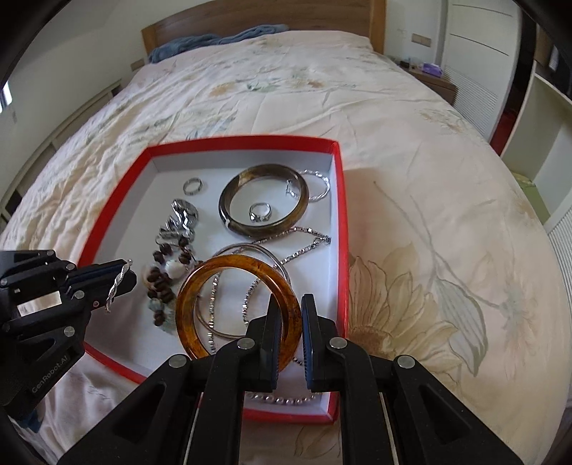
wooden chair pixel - not in this picture
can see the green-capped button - no
bed position in the image - column 410, row 150
the spot at pixel column 460, row 207 → the spot at pixel column 426, row 187 length - 3.8 centimeters
pixel of the box - column 341, row 214
